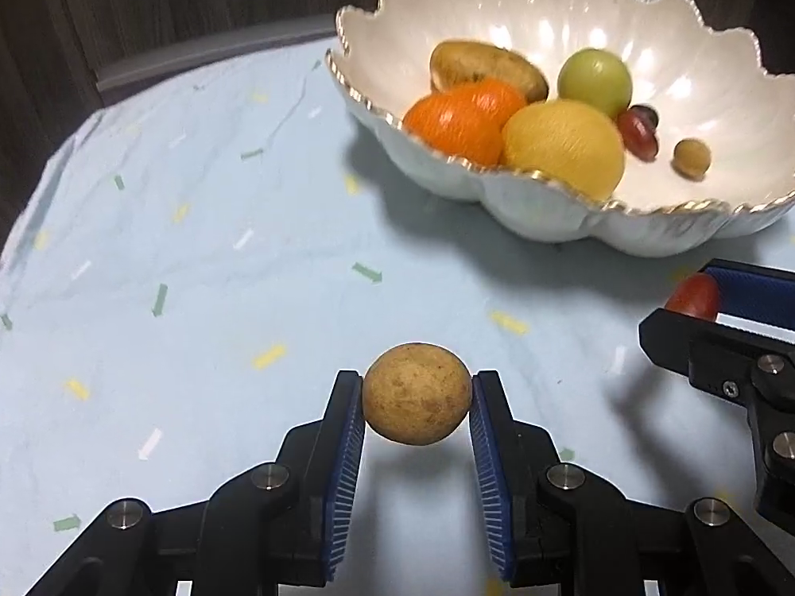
- In the image, which direction should the green round fruit at (596, 78) be nudged to increase its distance from the small round brown fruit at (415, 396), right or left?
- right
- If I crop a thin strip at a time from the right side, which of the small round brown fruit at (415, 396) or the green round fruit at (596, 78) stays in the picture longer?
- the small round brown fruit
- Which way, left or right, is the correct direction to pan the camera to centre the red oval fruit at (636, 131)?
- right
- If one arm comes in from the left edge of the photo and another from the right, which arm is farther from the white scalloped bowl at (707, 81), right or left?
- left
